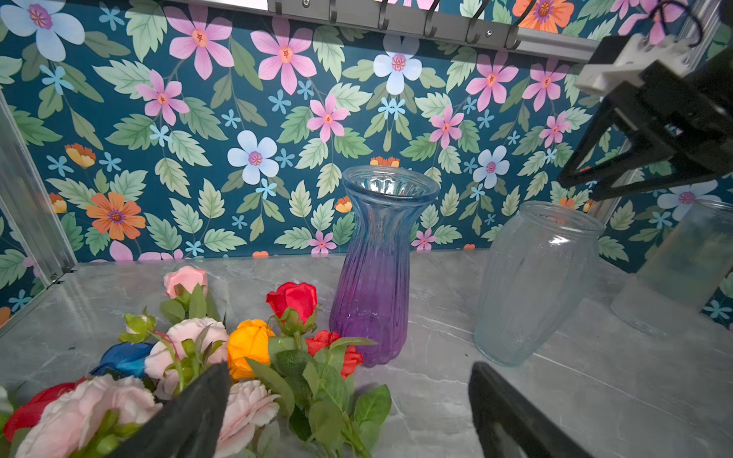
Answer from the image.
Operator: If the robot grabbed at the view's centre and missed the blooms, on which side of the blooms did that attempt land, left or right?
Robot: Right
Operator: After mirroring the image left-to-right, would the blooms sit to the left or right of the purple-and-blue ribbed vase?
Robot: Right
